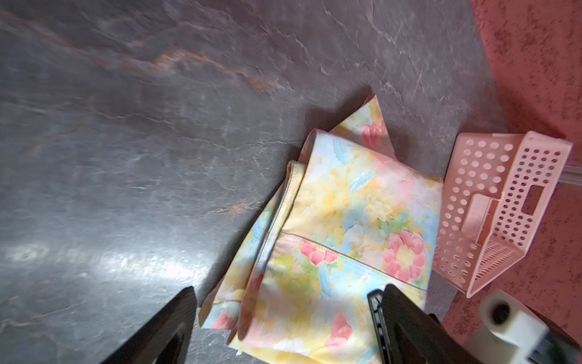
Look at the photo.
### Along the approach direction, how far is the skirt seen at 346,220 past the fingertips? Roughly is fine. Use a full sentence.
In the pointing direction, the distance still to close between the jaws and the skirt seen at 346,220 is 10cm.

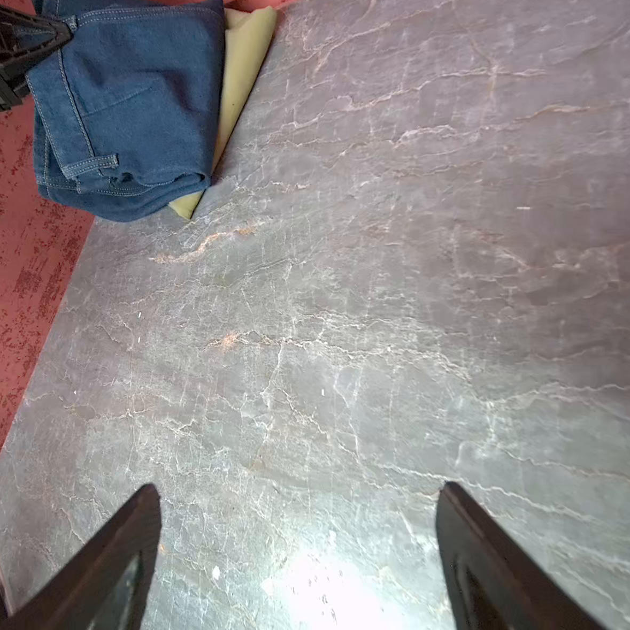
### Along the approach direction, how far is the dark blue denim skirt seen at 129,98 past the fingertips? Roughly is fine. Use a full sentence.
In the pointing direction, the distance still to close between the jaws and the dark blue denim skirt seen at 129,98 is 38cm.

